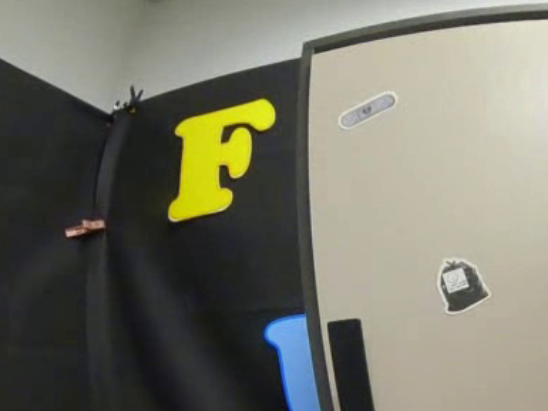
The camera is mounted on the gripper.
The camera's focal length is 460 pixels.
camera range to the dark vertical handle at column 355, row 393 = 14.8 in
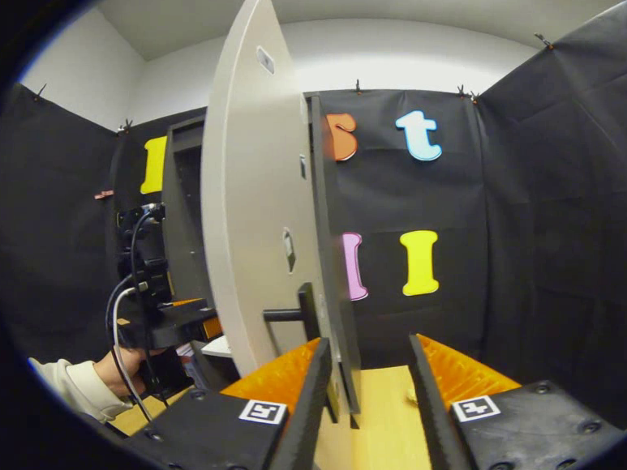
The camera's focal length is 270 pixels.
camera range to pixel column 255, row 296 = 6.1 in
